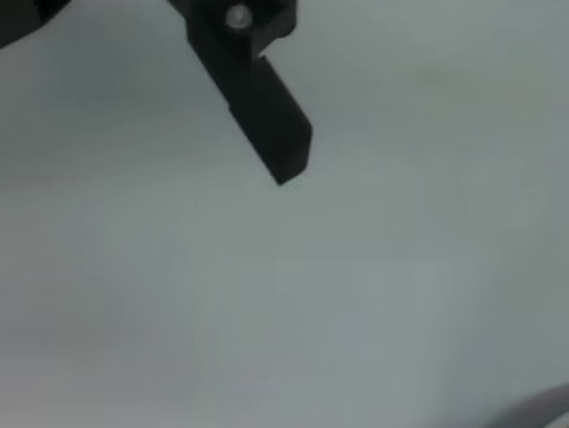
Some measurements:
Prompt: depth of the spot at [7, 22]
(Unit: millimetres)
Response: 246 mm.

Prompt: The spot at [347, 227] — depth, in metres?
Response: 0.326 m.

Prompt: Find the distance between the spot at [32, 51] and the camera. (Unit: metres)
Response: 0.343 m.

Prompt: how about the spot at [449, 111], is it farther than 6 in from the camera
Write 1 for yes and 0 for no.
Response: 1

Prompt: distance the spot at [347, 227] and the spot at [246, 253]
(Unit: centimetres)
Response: 2.6 cm.

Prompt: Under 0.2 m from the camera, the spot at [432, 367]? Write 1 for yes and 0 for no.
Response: 0

